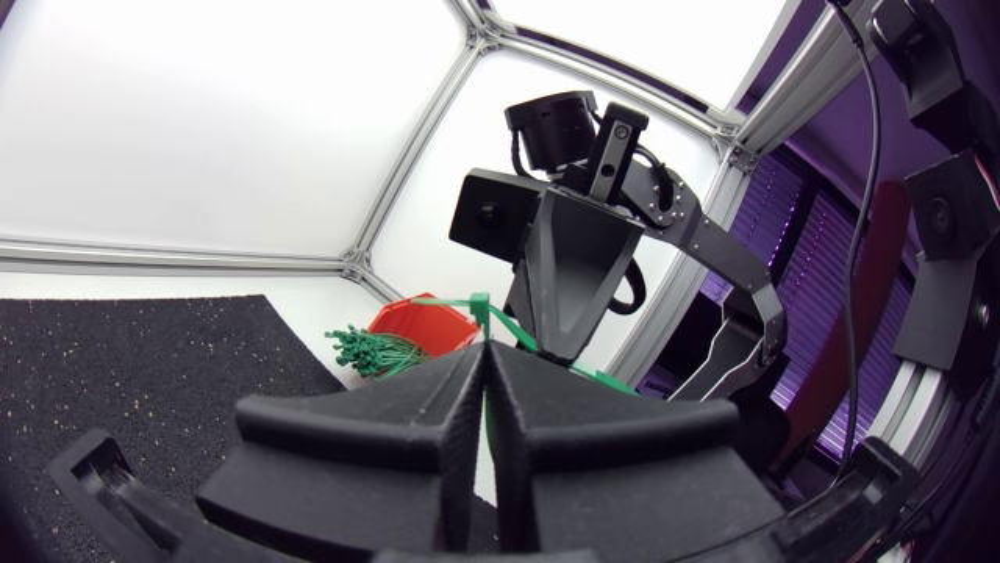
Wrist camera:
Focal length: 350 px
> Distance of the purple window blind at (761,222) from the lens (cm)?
Estimated at 194.5 centimetres.
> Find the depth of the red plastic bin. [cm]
Somewhere near 73.0 centimetres.
